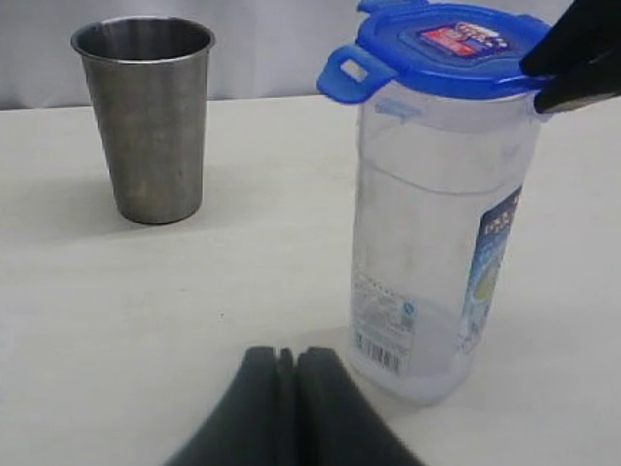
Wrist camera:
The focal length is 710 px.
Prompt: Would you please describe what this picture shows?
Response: A metal cup and a clear plastic container with a blue lid stand on a pale tabletop, with dark gripper parts visible at the right and bottom edges.

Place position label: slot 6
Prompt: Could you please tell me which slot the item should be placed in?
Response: The item should be placed in slot 6.

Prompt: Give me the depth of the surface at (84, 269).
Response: 45.9 cm

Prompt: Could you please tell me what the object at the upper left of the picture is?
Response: A grey metal cup.

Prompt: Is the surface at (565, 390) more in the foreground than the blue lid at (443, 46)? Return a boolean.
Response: false

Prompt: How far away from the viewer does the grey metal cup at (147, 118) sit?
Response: 44.9 cm

